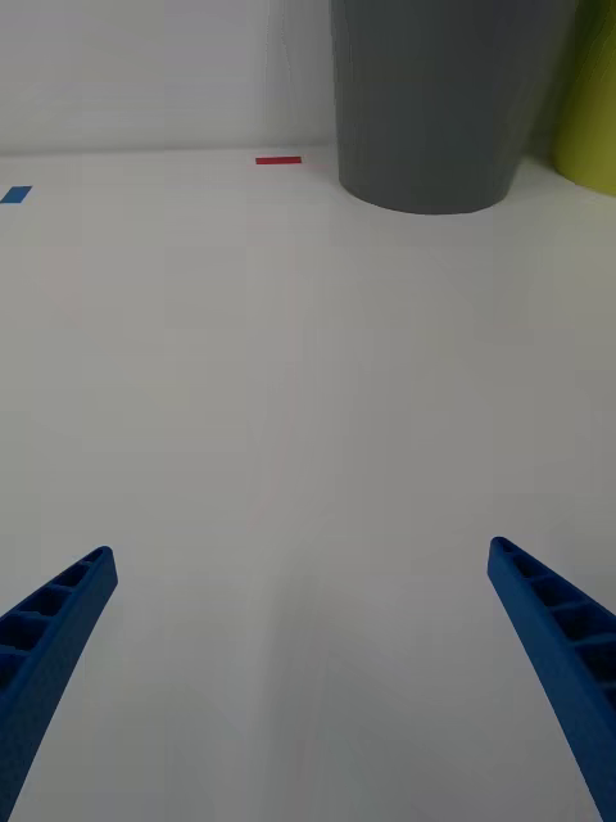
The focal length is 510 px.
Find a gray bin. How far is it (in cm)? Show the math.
Location: (420, 107)
Opposite edges: (336, 106), (539, 106)
Apparent size = 539 - 336 = 203 px
True size: about 15.6 cm
Depth = focal length * true size / apparent size = 510 * 15.6 / 203 = 39.2 cm
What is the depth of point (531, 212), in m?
0.42
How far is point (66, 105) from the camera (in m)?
0.49
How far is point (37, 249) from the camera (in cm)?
38.1
